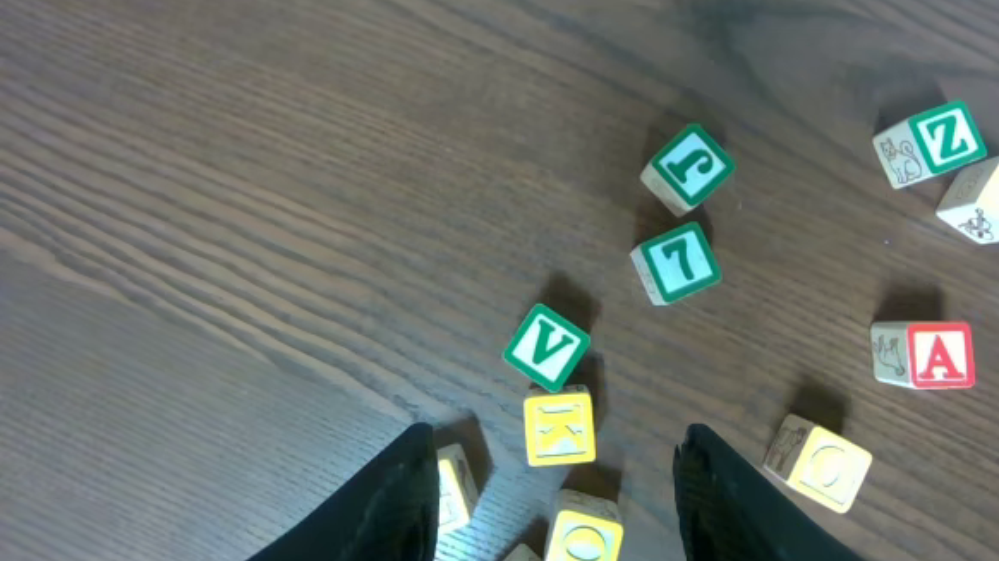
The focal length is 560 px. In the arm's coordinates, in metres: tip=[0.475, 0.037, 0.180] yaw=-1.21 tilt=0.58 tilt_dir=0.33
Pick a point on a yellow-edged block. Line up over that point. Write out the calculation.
Yellow-edged block: pixel (558, 416)
Going straight down, the gripper lands at: (541, 378)
Offset right in the image ≈ 0.008 m
Offset up in the image ≈ -0.017 m
Image right, in the arm's axes = (cos(yaw), sin(yaw)) = (cos(-1.21), sin(-1.21)) = (0.353, -0.936)
Image up, in the arm's axes = (-sin(yaw), cos(yaw)) = (0.936, 0.353)
Move = offset right × image right + offset up × image up = 0.008 × (0.353, -0.936) + (-0.017) × (0.936, 0.353) = (-0.013, -0.013) m
New position = tip + move = (0.475, 0.037) + (-0.013, -0.013) = (0.462, 0.024) m
Distance to move = √((-0.013)² + (-0.013)²) = 0.018 m
Lined up before moving (within 0.02 m)? 0.018 < 0.02, so yes
